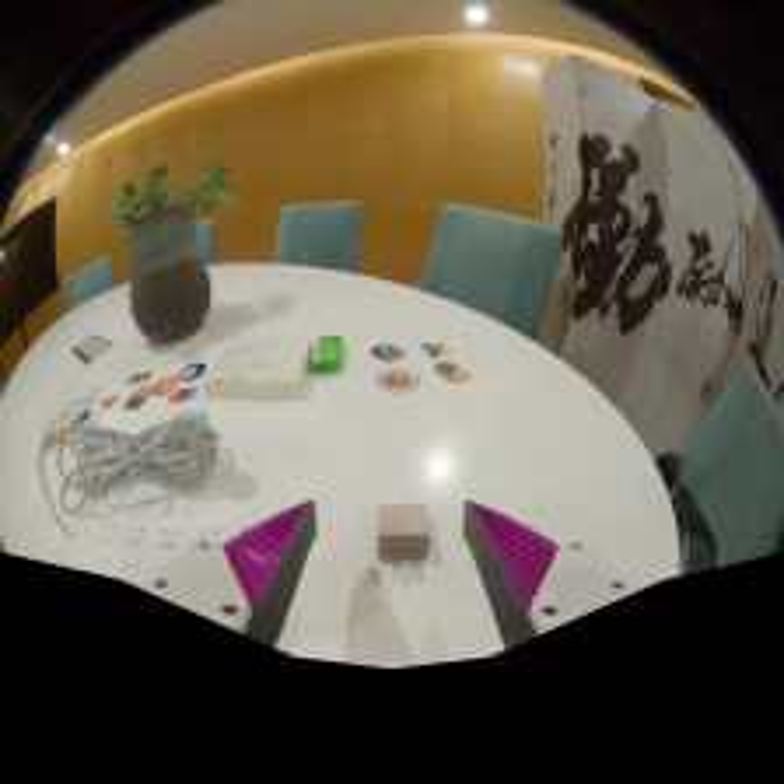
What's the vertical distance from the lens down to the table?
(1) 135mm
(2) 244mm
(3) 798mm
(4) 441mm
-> (2)
